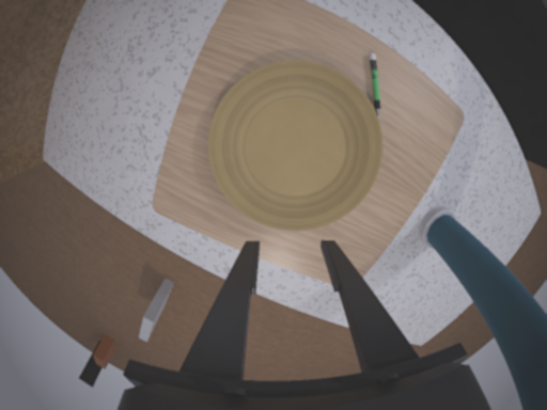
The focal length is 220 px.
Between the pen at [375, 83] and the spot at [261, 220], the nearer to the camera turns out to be the pen at [375, 83].
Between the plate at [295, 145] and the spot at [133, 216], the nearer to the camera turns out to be the plate at [295, 145].
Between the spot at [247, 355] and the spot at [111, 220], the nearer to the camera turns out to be the spot at [111, 220].
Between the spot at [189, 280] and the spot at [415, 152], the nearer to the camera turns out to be the spot at [415, 152].
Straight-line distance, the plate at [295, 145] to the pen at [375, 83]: 0.156 m.
